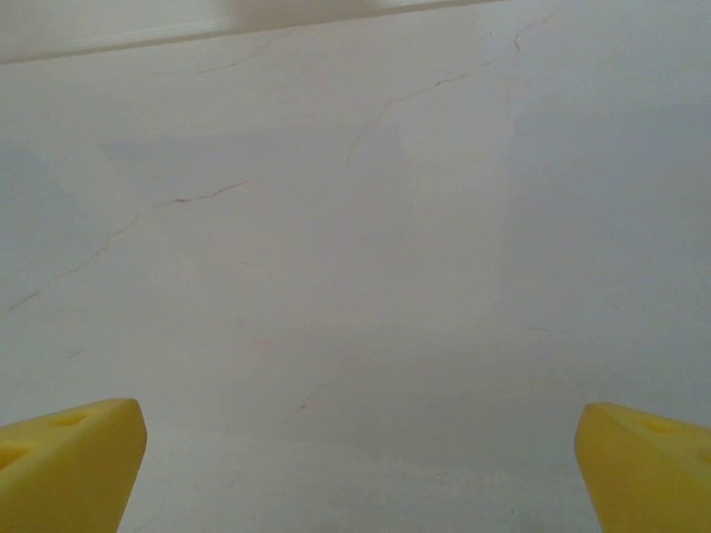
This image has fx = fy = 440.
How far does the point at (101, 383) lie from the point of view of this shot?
19.8 centimetres
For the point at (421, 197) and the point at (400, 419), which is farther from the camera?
the point at (421, 197)
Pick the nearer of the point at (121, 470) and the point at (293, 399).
the point at (121, 470)
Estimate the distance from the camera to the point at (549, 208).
21.1 centimetres
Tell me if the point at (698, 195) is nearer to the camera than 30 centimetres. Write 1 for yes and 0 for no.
1
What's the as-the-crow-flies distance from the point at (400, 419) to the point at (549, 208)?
12.5 centimetres
